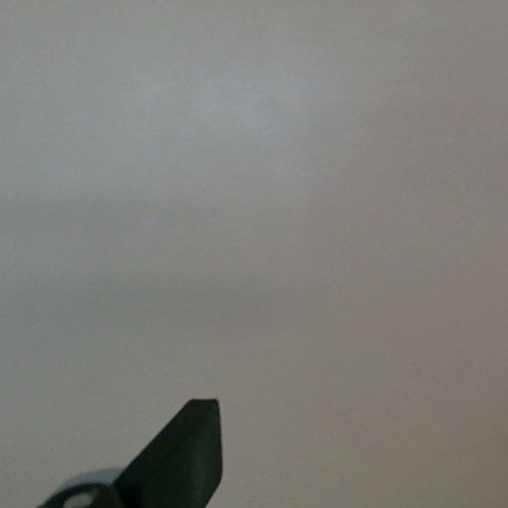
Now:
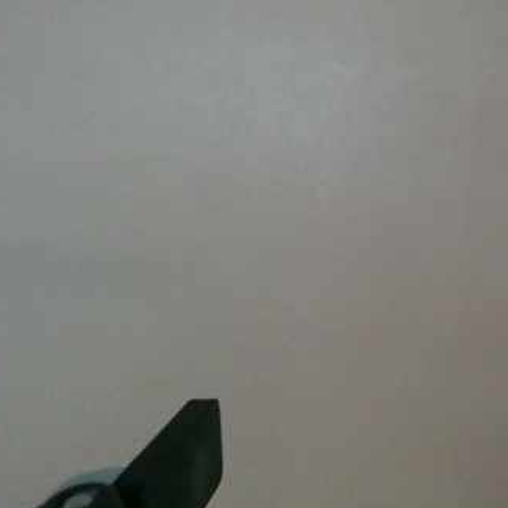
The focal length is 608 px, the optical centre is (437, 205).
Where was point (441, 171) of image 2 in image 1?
[272, 185]
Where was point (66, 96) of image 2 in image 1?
out of view
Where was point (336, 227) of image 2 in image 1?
[164, 256]
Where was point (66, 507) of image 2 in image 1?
on the gripper
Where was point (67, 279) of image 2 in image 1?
out of view
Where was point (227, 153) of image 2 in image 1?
[38, 184]
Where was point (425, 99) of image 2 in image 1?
[247, 105]
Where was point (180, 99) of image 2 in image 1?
out of view
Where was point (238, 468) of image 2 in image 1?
out of view
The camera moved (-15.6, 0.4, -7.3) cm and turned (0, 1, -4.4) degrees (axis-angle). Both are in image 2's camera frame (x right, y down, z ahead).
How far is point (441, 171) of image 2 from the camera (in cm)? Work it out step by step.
In image 1: (272, 185)
Lens distortion: small
Without the rotation = (272, 185) rotated by (0, -1, 4.4) degrees = (263, 172)
Disparity in x = 263 − 441 = -178 px
Pixels from centre = 263 − 437 = -174 px
Depth = (focal length × move right − pixels from centre × move ahead) / disparity = (608 × (-15.6) − (-174) × (-7.3)) / (-178) = (-9484.8 − 1270.2) / (-178) = -10755 / (-178) = 60.4 cm
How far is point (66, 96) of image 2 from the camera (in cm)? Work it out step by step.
In image 1: out of view, so can't triangulate
Depth by eye ≈ 61.4 cm
